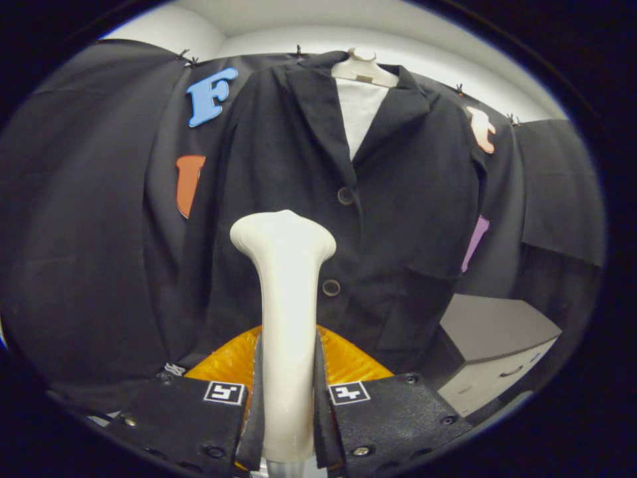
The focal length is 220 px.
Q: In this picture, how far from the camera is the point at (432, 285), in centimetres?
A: 25.9 cm
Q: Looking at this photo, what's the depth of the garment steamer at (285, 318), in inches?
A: 4.5 in
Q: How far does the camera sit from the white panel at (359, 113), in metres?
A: 0.254 m
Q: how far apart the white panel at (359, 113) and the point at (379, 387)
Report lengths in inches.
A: 13.0 in
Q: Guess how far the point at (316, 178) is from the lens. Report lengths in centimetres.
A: 25.9 cm
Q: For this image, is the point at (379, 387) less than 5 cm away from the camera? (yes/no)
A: no
